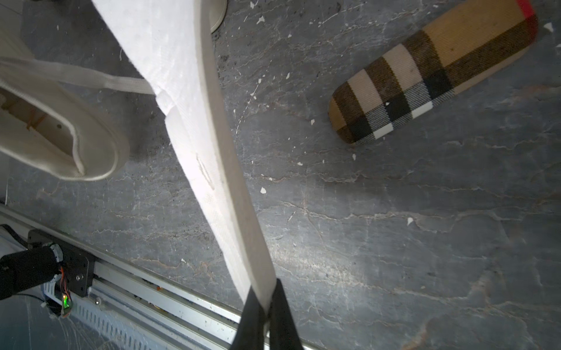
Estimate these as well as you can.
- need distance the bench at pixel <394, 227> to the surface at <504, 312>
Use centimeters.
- About 10.5 cm.
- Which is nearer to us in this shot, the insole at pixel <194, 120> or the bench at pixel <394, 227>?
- The insole.
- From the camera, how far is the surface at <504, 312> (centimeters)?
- About 17.3 cm.
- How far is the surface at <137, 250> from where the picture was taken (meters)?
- About 0.316 m.
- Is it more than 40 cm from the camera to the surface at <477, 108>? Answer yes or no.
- No.
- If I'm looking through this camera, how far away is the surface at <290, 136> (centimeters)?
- About 23.6 cm.
